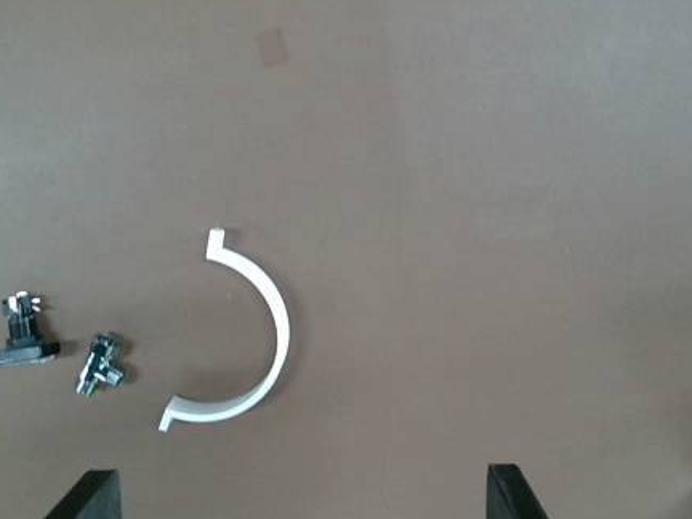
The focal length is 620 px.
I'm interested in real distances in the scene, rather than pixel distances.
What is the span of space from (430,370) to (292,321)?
13.5 cm

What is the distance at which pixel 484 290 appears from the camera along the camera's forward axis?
0.56 metres

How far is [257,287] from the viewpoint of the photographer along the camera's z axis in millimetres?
567

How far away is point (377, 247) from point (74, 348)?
302 millimetres

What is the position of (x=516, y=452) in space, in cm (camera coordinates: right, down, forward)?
(15.9, 18.0, 58.2)

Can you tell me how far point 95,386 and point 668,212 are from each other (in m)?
0.54

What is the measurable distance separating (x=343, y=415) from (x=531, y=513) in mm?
472

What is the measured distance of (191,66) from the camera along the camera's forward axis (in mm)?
540

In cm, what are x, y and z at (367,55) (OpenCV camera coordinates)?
(1.9, -17.6, 53.0)

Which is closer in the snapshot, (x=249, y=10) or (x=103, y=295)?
(x=249, y=10)

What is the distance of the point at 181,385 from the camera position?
0.59 metres

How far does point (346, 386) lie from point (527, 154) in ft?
0.87

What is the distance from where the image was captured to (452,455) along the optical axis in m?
0.59

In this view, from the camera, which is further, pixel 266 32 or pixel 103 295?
pixel 103 295

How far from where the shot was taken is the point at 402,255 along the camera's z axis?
55.7 cm

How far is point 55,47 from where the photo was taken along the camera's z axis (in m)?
0.54

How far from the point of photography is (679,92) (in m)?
0.52

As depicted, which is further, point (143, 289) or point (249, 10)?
point (143, 289)

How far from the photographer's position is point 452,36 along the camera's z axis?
0.52 metres

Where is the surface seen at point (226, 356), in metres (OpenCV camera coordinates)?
(-0.111, 0.090, 0.582)

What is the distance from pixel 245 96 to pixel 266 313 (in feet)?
0.64
